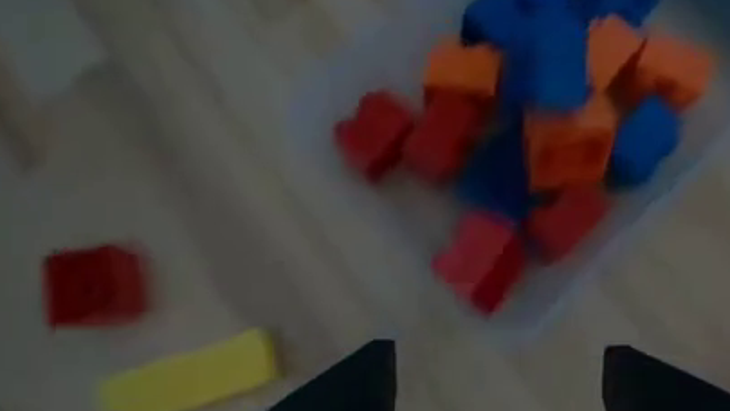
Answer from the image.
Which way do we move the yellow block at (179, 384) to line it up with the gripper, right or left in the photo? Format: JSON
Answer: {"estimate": "right"}
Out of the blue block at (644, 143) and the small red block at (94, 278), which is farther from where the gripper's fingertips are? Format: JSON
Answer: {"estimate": "small red block"}
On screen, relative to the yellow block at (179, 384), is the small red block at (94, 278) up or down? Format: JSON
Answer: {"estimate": "up"}
